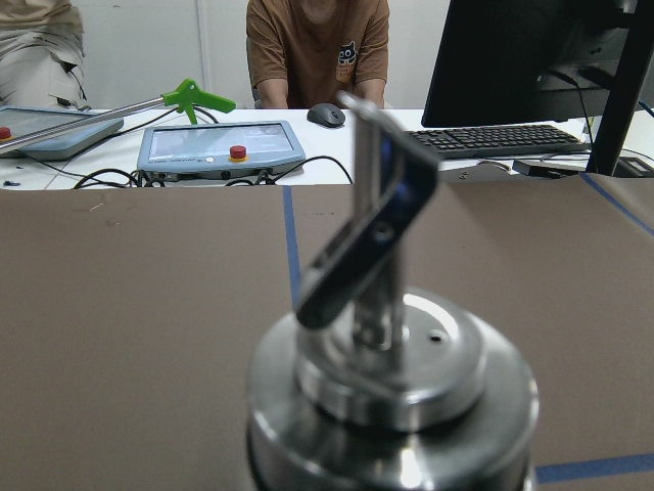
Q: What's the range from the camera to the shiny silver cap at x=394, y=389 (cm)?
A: Depth: 16.5cm.
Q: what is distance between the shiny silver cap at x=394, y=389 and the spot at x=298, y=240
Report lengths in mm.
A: Estimated: 325mm.
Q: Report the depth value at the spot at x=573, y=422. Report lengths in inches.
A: Depth: 11.9in.
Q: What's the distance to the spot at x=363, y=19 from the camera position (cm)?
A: 137.2cm, roughly.
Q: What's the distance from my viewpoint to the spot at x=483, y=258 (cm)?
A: It's roughly 46.7cm from the lens.
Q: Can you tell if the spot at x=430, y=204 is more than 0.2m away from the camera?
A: Yes.
